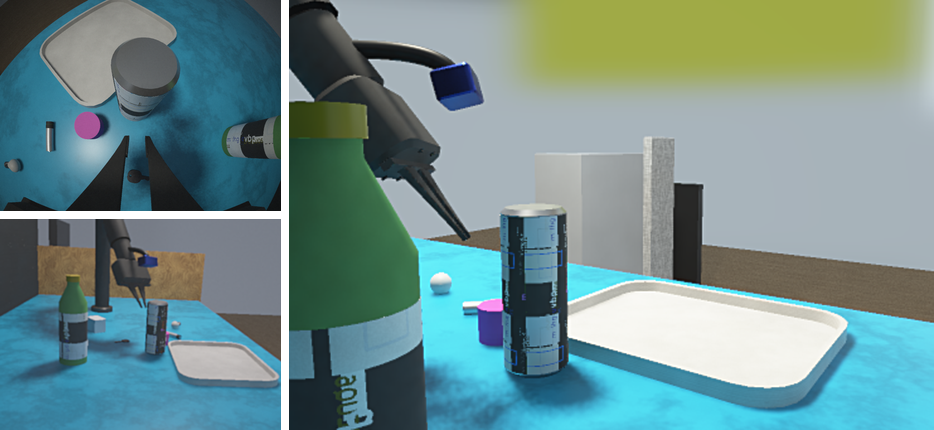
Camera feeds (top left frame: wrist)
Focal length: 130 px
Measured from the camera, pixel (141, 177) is 189 millimeters away.
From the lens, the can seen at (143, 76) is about 88 millimeters away.
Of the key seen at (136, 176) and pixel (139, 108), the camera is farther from the key seen at (136, 176).
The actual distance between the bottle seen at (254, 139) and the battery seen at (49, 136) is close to 318 millimeters.
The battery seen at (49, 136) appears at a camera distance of 179 millimeters.
